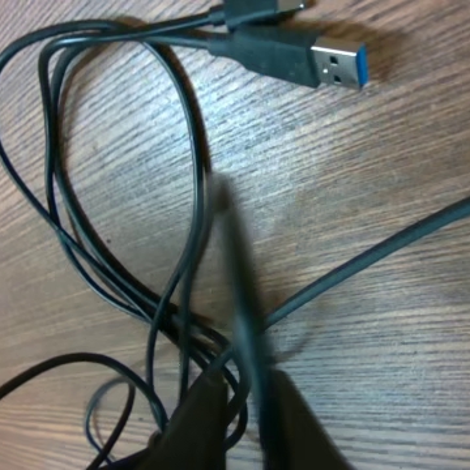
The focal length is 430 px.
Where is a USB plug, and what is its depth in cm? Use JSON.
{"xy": [310, 59], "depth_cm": 11.2}
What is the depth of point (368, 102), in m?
0.117
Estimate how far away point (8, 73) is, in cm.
18.8
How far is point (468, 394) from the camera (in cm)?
13.2
